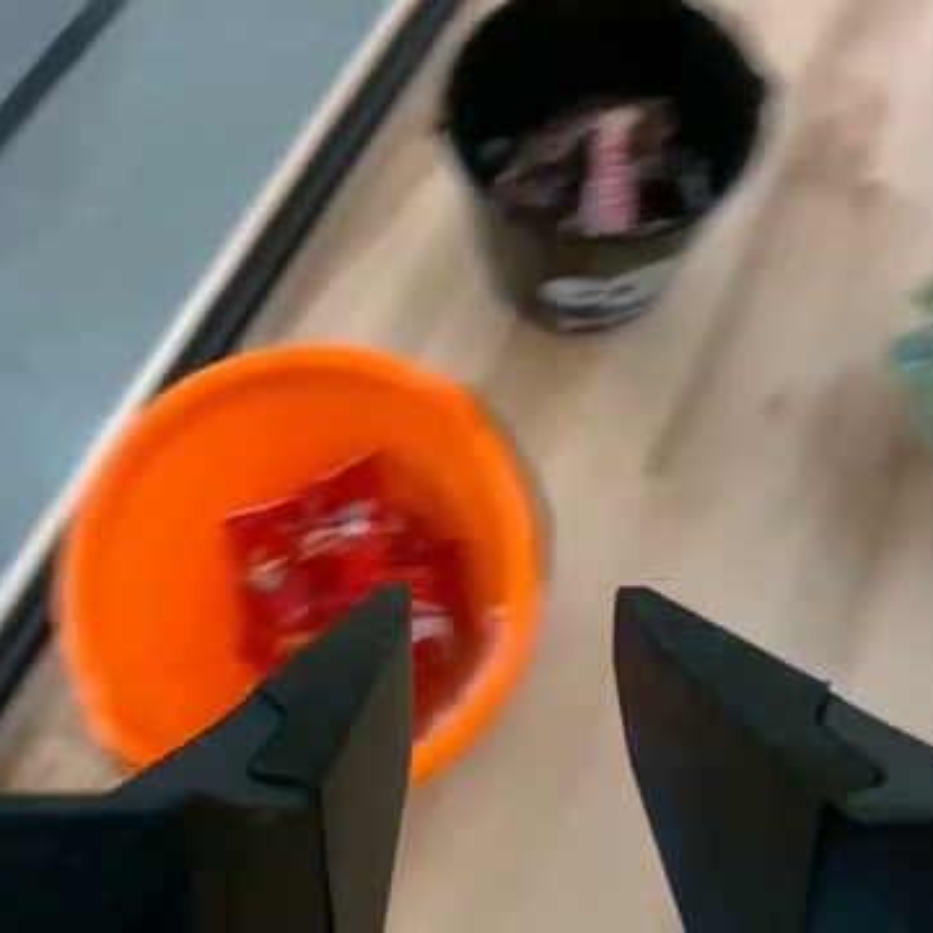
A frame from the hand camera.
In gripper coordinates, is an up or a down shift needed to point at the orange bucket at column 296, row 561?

down

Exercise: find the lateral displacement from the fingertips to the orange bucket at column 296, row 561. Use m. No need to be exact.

left 0.07

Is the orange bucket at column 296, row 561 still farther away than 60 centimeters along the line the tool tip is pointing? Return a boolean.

false

